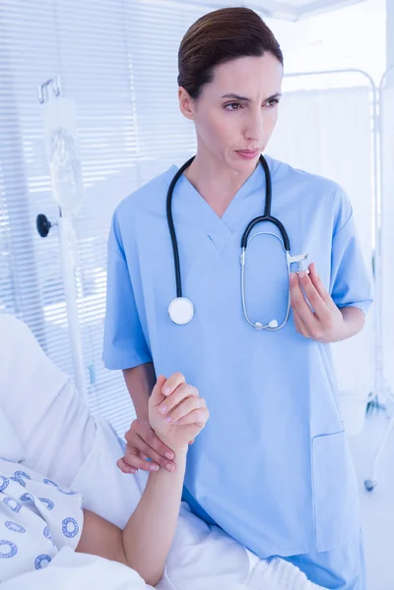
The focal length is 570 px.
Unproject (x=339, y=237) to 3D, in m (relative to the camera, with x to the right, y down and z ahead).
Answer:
(0.28, -0.11, 1.13)

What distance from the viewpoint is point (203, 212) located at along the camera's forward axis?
1.13m

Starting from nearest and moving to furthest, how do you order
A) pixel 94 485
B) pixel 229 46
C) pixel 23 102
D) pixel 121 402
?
1. pixel 229 46
2. pixel 94 485
3. pixel 23 102
4. pixel 121 402

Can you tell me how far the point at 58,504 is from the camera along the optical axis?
1.08m

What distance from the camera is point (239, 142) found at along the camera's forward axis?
3.31 ft

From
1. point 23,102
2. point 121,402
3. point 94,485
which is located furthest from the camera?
point 121,402

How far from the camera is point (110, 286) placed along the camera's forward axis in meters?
1.20

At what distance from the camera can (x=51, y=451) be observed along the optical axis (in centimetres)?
129

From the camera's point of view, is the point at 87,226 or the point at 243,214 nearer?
the point at 243,214

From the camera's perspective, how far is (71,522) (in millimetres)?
1052

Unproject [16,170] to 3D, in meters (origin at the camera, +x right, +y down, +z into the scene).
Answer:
(-0.69, -0.47, 2.17)

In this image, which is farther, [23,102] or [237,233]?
[23,102]

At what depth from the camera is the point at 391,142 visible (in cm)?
207

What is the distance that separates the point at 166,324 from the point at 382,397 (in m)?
2.11

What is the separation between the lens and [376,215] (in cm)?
219

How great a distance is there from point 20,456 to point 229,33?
0.95 m

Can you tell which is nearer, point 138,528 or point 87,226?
point 138,528

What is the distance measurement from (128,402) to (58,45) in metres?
1.53

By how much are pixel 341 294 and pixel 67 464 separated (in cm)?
71

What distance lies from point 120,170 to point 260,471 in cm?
175

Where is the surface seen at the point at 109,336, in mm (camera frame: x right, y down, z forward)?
(-184, 88, 1209)

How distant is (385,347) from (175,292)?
1.45 meters

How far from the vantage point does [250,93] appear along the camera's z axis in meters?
0.97
